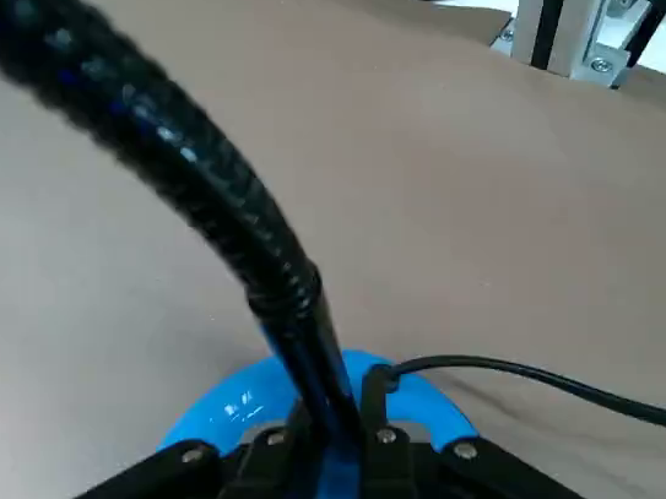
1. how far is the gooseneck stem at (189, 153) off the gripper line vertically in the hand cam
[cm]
Shift 7.4 cm up to line up.
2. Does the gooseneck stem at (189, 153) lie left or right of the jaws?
Hmm, left.
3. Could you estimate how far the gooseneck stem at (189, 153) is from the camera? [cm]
Roughly 5.2 cm from the viewpoint.
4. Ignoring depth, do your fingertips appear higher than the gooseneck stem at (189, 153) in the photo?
No.
